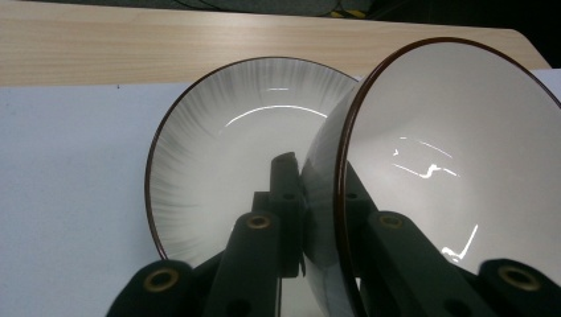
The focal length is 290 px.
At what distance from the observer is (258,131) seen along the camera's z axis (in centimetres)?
19.4

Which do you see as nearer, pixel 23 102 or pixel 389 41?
pixel 23 102

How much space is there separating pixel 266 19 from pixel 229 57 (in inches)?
2.53

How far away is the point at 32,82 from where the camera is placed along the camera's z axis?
7.75 inches

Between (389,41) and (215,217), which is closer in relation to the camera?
(215,217)

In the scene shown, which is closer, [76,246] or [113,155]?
[76,246]

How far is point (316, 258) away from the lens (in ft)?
0.247

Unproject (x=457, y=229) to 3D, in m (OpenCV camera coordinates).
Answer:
(0.085, 0.034, 0.137)

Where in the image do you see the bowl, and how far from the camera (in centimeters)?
(451, 164), 13.5 centimeters

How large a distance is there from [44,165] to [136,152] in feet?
0.151

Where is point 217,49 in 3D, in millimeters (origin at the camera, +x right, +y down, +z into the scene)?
(-56, -97, 255)

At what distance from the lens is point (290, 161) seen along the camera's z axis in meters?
0.100

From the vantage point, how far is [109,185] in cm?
16.0

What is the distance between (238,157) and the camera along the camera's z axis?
7.17 inches

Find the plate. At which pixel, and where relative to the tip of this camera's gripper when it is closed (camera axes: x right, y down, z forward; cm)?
(226, 147), offset (-4.4, -1.5, 6.8)

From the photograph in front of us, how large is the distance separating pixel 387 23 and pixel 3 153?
0.371 meters

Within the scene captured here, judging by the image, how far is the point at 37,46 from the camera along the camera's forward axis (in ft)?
0.683

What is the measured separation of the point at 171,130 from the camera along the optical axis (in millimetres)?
157

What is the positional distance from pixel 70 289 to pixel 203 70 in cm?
17.7
